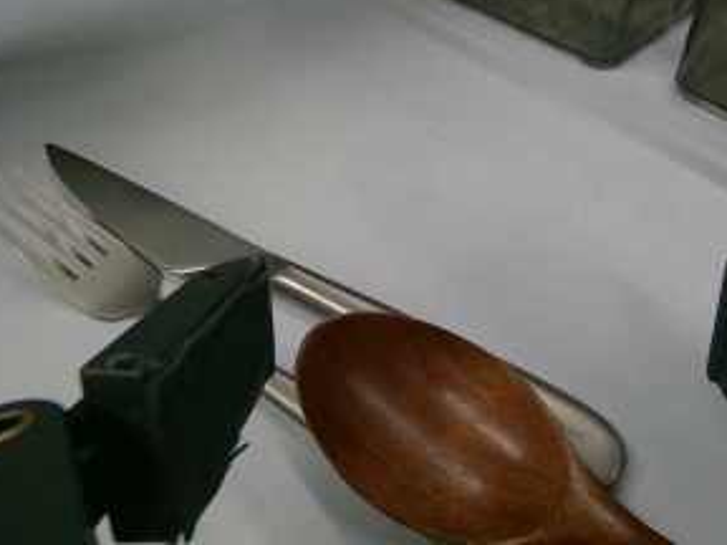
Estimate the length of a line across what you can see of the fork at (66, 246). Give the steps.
Real size ≈ 2.5 cm
Endpoints: (43, 276), (90, 217)
Size in pixels = sqrt((90 - 43)^2 + (276 - 217)^2) = 75 px
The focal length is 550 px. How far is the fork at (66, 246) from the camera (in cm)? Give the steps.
Depth = focal length * real size / size in pixels = 550 * 2.5 / 75 = 18.3 cm
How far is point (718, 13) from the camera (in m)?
0.182
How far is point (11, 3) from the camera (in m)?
0.320
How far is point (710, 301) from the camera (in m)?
0.152
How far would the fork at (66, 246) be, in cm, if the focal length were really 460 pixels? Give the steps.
Depth = focal length * real size / size in pixels = 460 * 2.5 / 75 = 15.3 cm
